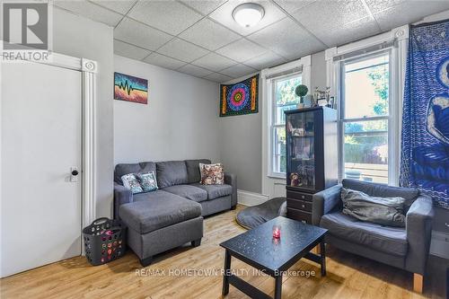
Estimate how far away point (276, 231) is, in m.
1.796
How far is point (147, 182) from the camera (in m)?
3.142
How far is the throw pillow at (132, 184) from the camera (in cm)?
296.2
